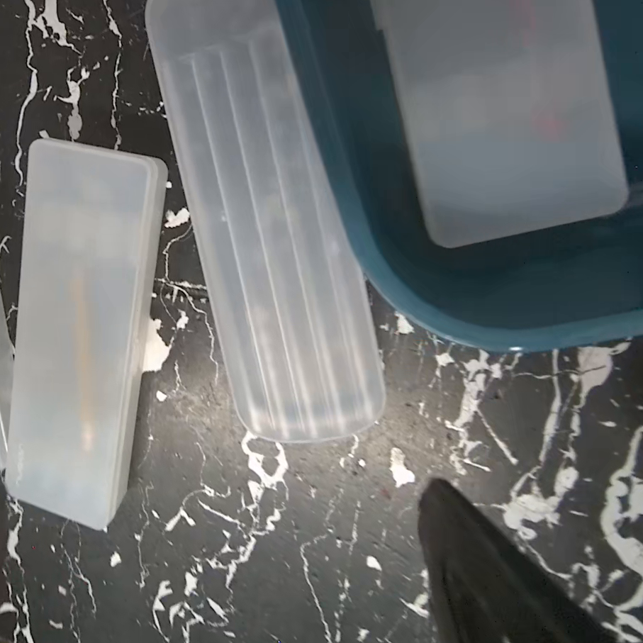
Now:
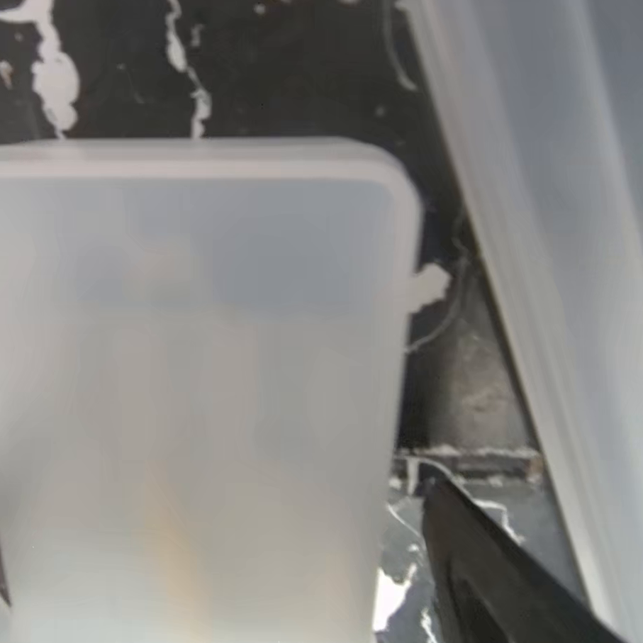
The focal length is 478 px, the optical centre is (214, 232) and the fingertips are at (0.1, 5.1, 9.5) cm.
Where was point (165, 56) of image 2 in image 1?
[109, 122]
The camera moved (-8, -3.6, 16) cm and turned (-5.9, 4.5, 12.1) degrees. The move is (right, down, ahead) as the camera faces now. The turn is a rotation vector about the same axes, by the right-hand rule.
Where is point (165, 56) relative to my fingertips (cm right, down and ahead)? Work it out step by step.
Same point in image 1: (109, 122)
Lens distortion: small
With the camera's turn undone = (109, 122) rotated by (5.9, -4.5, -12.1) degrees = (38, 96)
Parallax in x = 38 - 165 = -127 px
Pixels from centre = 38 - 214 = -176 px
Depth = (focal length * move right - pixels from centre * move ahead) / parallax = (478 * (-8) - (-176) * 16) / (-127) = (-3824 - (-2816)) / (-127) = -1008 / (-127) = 7.9 cm
Right of the camera ~ -0.8 cm
Down from the camera ~ -2.7 cm
From the fingertips = (right, down, depth) - fingertips = (-0.8, -2.7, 7.9) - (0.1, 5.1, 9.5) = (-0.9, -7.8, -1.6) cm
Between the fingers? no
